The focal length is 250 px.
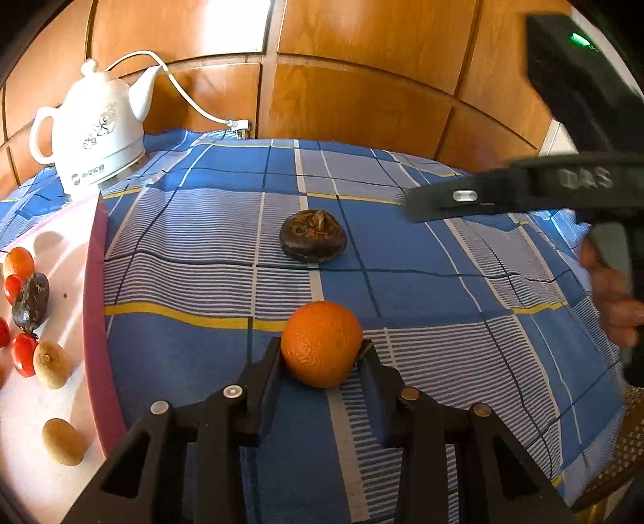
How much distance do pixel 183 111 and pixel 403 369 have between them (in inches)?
19.84

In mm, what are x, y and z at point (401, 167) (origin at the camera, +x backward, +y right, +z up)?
(-364, 134, 187)

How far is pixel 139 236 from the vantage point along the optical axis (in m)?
0.156

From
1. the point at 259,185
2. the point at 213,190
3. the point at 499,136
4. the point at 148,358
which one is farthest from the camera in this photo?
the point at 499,136

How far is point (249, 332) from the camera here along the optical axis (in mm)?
127

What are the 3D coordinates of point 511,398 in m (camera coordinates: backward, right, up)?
(-0.116, 0.130, -0.080)

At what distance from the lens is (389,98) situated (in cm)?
36.5

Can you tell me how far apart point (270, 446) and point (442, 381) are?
0.101m

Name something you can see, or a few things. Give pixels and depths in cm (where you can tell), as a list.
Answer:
- blue checked cloth [443, 323]: 15.6 cm
- pink-edged tray [95, 323]
- white kettle [95, 129]

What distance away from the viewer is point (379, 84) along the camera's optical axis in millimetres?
342

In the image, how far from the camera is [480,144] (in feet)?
1.442

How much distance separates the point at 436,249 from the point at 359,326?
0.152 meters

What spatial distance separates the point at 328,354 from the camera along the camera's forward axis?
9.5 cm

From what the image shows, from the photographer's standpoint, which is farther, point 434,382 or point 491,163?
point 491,163

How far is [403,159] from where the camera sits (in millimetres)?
403

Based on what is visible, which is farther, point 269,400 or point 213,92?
point 213,92

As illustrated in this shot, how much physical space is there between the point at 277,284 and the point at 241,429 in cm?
10.3

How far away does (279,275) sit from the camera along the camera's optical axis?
16.2cm
